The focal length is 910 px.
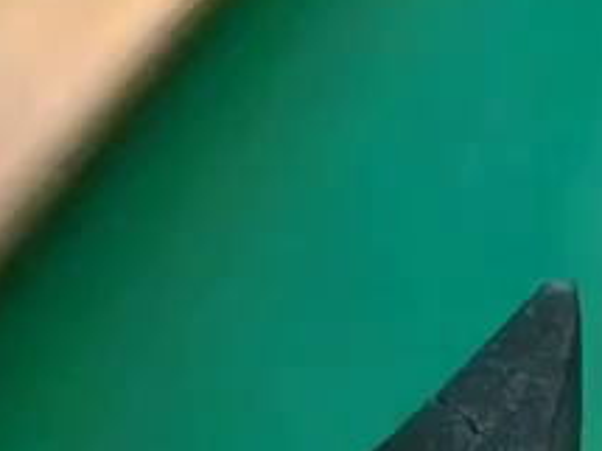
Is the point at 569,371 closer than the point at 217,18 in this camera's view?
Yes

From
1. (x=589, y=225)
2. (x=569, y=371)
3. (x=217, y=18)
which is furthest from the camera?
(x=217, y=18)

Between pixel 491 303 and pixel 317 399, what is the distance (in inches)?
2.70

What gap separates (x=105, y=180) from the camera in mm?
353

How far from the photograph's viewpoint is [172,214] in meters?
0.345

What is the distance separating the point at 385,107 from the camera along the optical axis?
1.222 ft

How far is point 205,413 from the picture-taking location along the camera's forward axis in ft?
0.997

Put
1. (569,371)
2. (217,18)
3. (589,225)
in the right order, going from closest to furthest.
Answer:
(569,371)
(589,225)
(217,18)

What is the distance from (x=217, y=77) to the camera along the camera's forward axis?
38.1 cm

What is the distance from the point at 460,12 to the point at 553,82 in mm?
56

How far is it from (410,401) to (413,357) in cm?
1.6

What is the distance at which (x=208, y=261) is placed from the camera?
333 millimetres

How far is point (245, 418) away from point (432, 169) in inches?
4.64

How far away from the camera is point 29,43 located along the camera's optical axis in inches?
12.86

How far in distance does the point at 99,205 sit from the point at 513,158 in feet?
0.505

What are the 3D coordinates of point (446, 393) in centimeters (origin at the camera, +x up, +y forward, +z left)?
(-1.4, 7.7, -1.2)

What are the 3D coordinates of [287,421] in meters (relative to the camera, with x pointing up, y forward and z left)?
(-0.061, 0.301, 0.002)

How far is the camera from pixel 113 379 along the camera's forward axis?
311mm

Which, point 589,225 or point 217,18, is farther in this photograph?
point 217,18

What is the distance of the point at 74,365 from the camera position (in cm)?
31.4

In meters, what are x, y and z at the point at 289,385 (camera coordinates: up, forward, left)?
(-0.051, 0.307, 0.002)

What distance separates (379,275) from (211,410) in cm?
7.1
